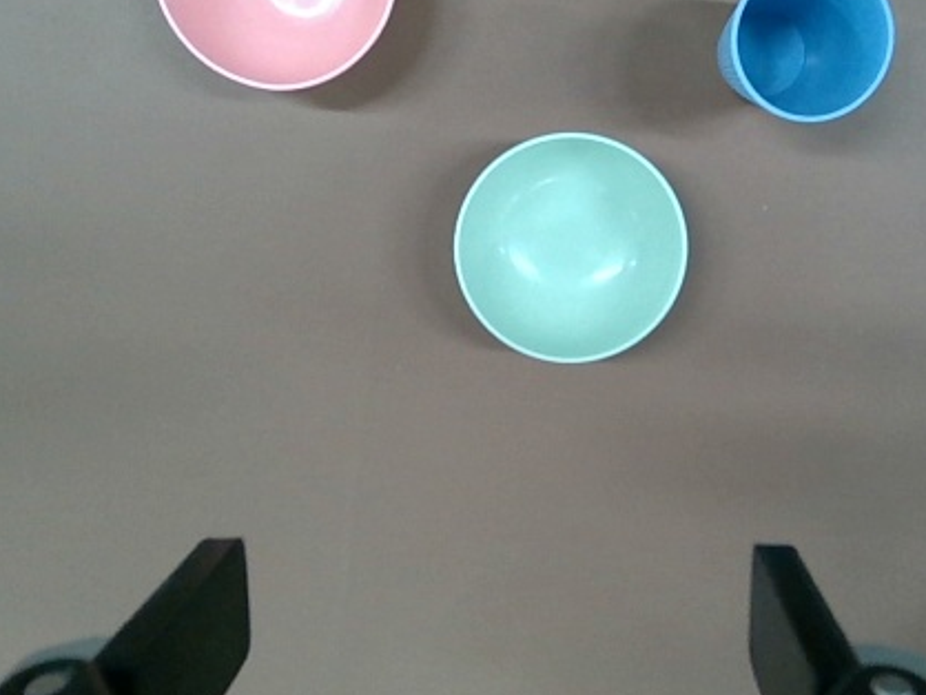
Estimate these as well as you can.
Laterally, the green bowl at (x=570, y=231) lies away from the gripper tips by 1.9 centimetres to the right.
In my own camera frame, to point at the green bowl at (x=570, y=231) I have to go up.
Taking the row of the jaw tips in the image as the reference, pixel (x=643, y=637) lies below it.
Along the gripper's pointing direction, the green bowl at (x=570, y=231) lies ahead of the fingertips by 38.7 centimetres.
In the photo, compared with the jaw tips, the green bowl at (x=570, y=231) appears higher.
